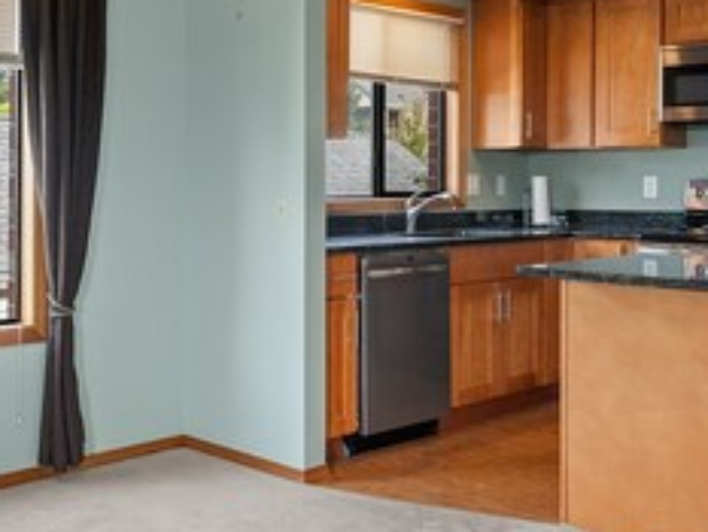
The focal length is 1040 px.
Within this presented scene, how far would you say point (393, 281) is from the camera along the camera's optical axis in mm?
4850

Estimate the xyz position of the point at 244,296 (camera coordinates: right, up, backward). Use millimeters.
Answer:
(-494, -130, -4582)

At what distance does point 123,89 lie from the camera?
4.50 meters

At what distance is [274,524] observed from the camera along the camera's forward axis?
385 centimetres

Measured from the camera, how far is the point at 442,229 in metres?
6.10

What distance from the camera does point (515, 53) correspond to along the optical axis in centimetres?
609

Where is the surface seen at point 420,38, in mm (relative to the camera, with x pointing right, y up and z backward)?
(369, 1314, -5957)

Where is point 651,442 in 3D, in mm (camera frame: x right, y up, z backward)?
(979, -581, -3697)

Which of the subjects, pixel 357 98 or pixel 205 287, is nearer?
pixel 205 287

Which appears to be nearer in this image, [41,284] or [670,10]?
[41,284]

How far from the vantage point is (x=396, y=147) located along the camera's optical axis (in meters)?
5.98

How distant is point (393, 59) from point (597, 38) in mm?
1231

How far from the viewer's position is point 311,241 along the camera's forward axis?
436 centimetres

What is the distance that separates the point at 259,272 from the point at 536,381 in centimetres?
205

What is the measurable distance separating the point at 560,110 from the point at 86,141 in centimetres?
310

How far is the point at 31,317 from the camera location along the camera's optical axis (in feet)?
14.0

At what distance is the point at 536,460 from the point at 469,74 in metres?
2.46

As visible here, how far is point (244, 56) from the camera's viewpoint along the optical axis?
14.8 feet

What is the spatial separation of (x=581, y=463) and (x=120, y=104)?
2.39 m

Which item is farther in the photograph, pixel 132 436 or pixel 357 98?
pixel 357 98

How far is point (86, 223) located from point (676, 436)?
239 cm
